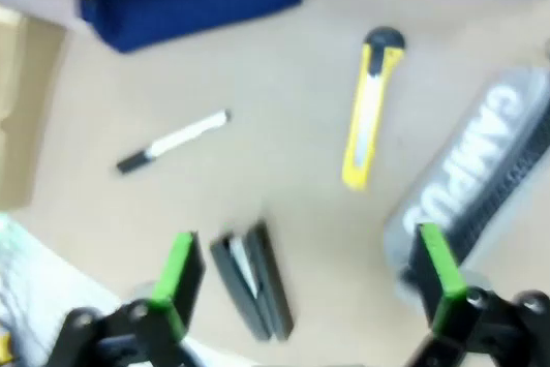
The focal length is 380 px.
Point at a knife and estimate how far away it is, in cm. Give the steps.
Location: (370, 121)
Opposite edges: (345, 183), (389, 27)
Apparent size = sqrt((389 - 345)**2 + (183 - 27)**2) = 162 px
Physical size ~ 14.6 cm
Depth = focal length * physical size / apparent size = 380 * 14.6 / 162 = 34.2 cm
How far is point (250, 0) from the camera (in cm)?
31.2
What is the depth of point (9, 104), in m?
0.339
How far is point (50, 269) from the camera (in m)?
0.584
